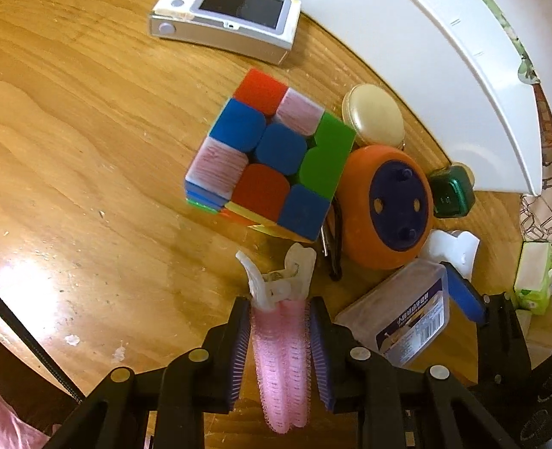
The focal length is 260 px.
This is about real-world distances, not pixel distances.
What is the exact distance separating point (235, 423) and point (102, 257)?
0.13 m

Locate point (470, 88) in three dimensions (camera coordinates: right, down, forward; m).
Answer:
(0.133, -0.096, 0.125)

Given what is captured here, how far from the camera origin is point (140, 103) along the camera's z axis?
0.12 meters

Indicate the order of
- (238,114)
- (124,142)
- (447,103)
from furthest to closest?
(447,103) → (124,142) → (238,114)

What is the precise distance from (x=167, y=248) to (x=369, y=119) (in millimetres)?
145

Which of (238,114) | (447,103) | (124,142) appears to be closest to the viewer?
(238,114)

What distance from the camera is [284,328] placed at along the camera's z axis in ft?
0.33

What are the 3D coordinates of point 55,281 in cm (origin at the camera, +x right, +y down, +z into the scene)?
(-12.0, 2.9, 10.3)

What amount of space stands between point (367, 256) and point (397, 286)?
40mm

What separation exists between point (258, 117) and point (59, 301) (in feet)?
0.46

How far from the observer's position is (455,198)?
0.542 feet

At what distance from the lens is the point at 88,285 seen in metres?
0.11

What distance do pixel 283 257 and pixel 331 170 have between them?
0.07 meters

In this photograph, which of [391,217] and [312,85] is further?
[312,85]

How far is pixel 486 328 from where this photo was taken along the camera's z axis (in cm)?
13.3

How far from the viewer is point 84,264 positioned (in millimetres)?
110

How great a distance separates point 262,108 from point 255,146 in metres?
0.02

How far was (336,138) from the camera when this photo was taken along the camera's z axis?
3.98 inches

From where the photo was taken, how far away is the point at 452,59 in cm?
11.6

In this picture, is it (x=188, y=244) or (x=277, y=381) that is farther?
(x=188, y=244)

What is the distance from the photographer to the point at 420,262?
164mm

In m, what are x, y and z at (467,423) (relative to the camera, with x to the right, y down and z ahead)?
(0.054, 0.055, 0.042)

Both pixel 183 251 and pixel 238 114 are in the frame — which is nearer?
pixel 238 114
